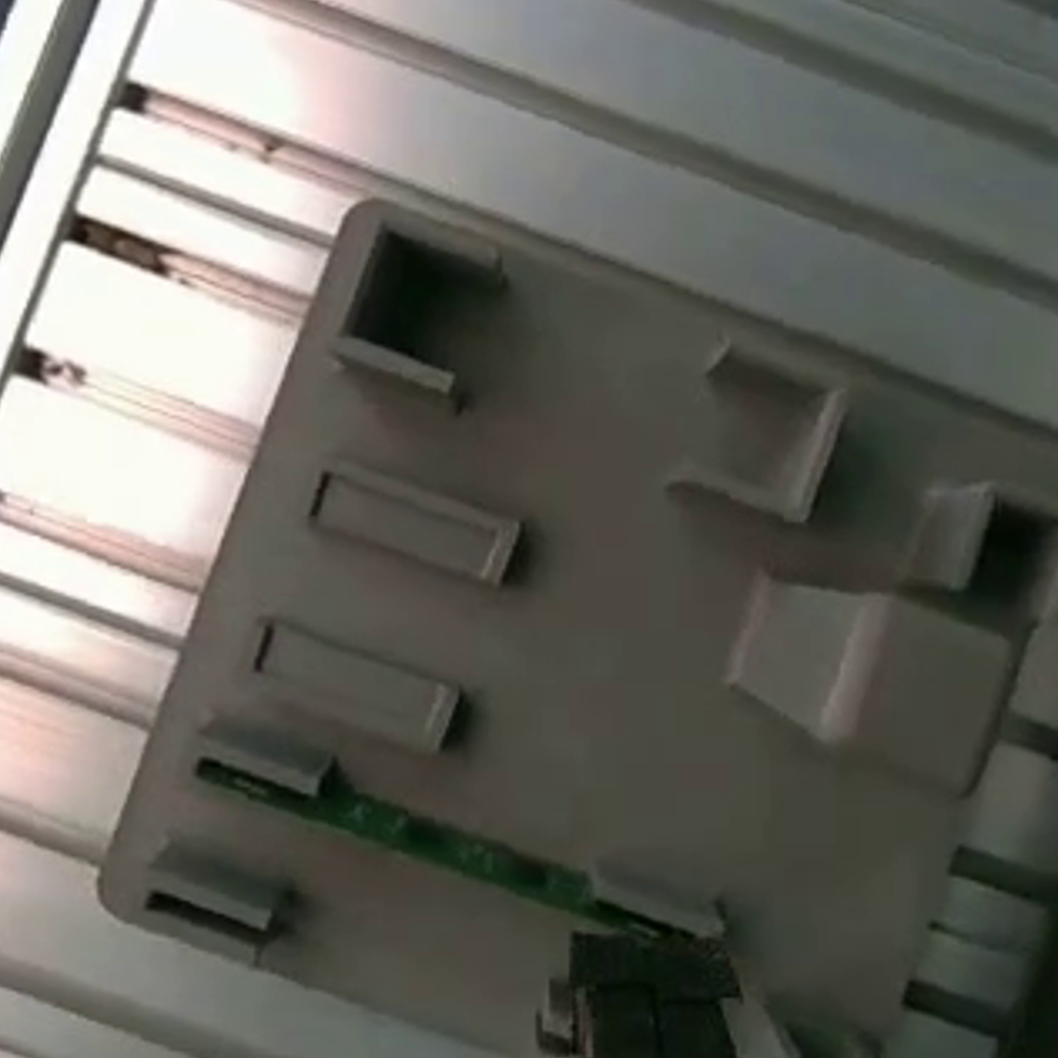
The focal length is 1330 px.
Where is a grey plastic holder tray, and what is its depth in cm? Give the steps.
Position in the image: (617, 611)
Edge pixels: (227, 540), (958, 812)
Apparent size = sqrt((958 - 227)^2 + (812 - 540)^2) = 780 px
Real size: about 21.4 cm
Distance = focal length * real size / apparent size = 1330 * 21.4 / 780 = 36.5 cm
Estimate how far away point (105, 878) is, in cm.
35.8
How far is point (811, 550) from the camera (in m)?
0.36
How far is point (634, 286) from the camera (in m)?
0.37
